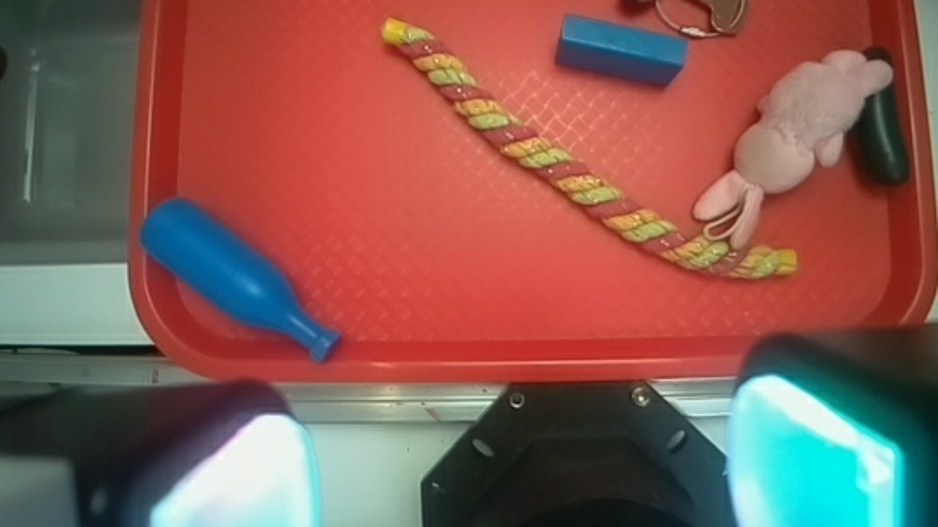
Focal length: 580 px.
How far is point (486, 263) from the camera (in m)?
0.296
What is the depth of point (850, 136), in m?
0.304
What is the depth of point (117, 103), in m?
0.302
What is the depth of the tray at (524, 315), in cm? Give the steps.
Actual size ≈ 41.3 cm
Edges: (136, 101), (923, 93)
Size in pixels = √((923 − 136)² + (101 − 93)²) = 787 px
Distance from the camera = focal length × actual size ÷ size in pixels = 580 × 41.3 ÷ 787 = 30.4 cm
